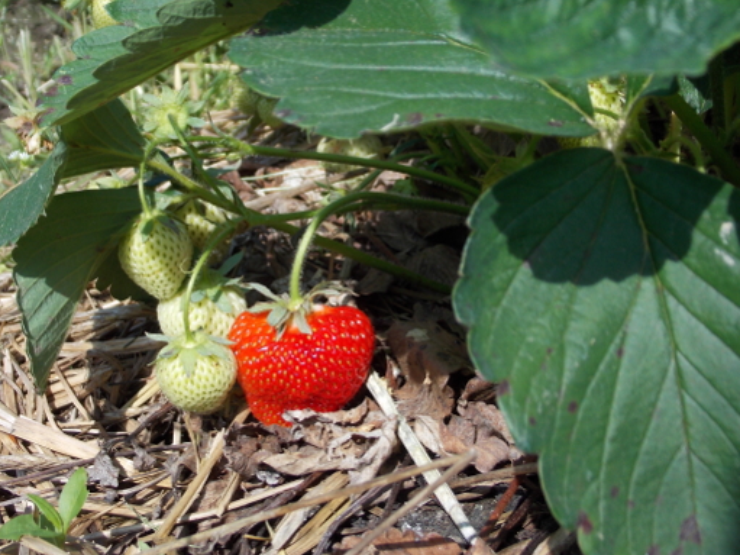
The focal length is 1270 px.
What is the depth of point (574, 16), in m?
0.248
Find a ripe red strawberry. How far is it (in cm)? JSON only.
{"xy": [301, 358], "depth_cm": 34.7}
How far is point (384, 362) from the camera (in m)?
0.388
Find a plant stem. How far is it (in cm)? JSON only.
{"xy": [359, 161], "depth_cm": 37.7}
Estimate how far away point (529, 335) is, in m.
0.275
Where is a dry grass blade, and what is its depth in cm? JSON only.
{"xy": [287, 510], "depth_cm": 31.4}
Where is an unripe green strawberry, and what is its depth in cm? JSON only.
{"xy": [157, 254], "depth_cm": 35.3}
